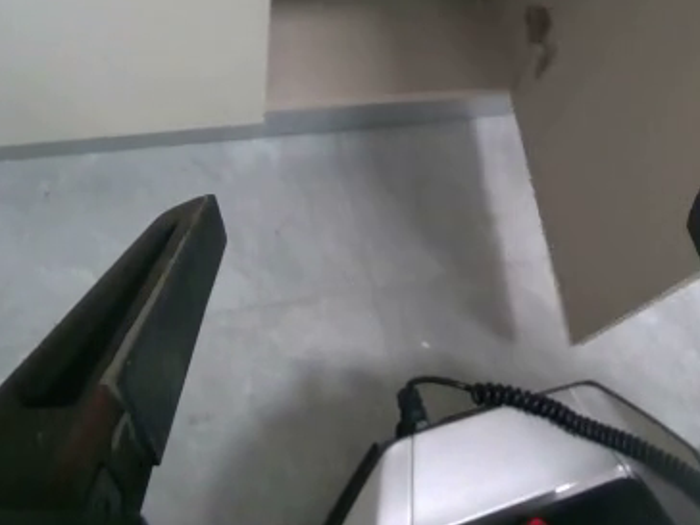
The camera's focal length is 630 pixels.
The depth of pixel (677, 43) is 60.8 cm.
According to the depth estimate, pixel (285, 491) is 77.5 cm from the camera.
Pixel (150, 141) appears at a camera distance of 90.1 cm.
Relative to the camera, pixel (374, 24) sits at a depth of 88.1 cm.
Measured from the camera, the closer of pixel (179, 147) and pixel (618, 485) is pixel (618, 485).
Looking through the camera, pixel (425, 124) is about 100.9 cm away.
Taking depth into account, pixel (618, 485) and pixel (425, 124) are 62.1 cm apart.
